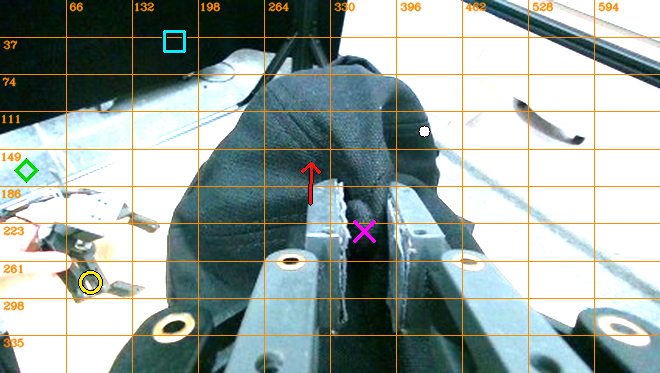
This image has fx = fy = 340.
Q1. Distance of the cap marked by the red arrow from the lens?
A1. About 12.8 centimetres.

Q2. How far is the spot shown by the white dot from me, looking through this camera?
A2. About 17.2 centimetres.

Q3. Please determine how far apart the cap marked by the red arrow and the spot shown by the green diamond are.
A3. About 166.3 centimetres.

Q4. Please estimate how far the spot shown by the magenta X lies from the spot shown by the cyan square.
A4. About 172.8 centimetres.

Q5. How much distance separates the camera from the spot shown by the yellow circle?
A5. About 39.5 centimetres.

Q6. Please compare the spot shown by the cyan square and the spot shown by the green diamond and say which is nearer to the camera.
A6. The spot shown by the green diamond.

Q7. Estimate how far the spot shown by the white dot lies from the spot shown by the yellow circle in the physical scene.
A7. About 42.2 centimetres.

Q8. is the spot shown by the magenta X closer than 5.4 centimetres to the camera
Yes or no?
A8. No.

